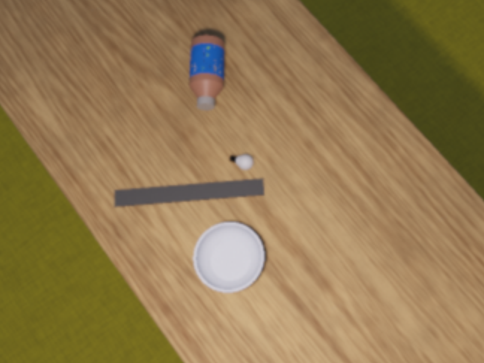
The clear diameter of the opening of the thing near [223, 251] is 102 mm.
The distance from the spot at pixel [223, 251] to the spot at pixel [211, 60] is 321 mm.
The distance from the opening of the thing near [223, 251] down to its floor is 37 mm.
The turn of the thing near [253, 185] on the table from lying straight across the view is 4°.
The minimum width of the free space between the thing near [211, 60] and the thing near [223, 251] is 206 mm.
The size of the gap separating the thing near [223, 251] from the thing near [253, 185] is 58 mm.
